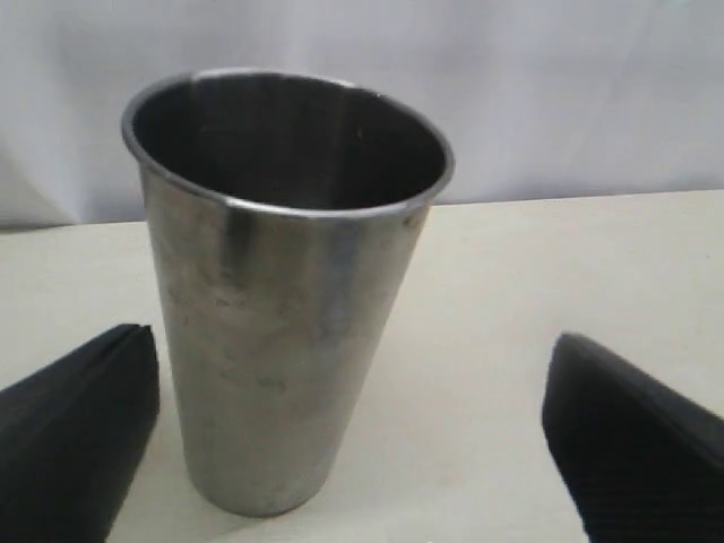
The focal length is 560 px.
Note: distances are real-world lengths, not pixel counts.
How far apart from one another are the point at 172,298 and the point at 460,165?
0.320 meters

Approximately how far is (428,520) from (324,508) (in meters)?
0.042

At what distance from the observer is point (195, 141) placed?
17.8 centimetres

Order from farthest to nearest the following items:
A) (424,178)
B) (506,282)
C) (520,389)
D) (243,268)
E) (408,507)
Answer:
(506,282), (520,389), (408,507), (424,178), (243,268)

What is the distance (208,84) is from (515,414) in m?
0.211

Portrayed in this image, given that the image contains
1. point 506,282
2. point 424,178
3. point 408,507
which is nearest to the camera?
point 424,178

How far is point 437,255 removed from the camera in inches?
15.07

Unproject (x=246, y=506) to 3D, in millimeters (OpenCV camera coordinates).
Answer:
(-44, 99, 215)

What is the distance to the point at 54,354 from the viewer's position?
0.264m

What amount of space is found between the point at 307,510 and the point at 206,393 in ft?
0.262

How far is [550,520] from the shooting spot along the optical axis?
235 mm

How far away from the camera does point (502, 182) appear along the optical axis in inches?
18.23

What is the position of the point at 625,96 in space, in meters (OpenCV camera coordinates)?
(0.213, -0.120, 0.452)

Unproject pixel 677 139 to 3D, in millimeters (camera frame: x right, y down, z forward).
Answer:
(283, -95, 502)

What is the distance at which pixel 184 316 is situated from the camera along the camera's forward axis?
0.155 metres

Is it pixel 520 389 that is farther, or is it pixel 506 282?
pixel 506 282

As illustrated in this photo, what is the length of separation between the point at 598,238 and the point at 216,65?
30.9 centimetres

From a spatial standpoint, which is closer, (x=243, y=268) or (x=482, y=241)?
(x=243, y=268)

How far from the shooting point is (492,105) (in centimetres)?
41.3

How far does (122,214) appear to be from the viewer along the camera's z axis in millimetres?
357

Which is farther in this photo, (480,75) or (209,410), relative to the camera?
(480,75)

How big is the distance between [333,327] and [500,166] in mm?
334

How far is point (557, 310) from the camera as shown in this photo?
13.88 inches
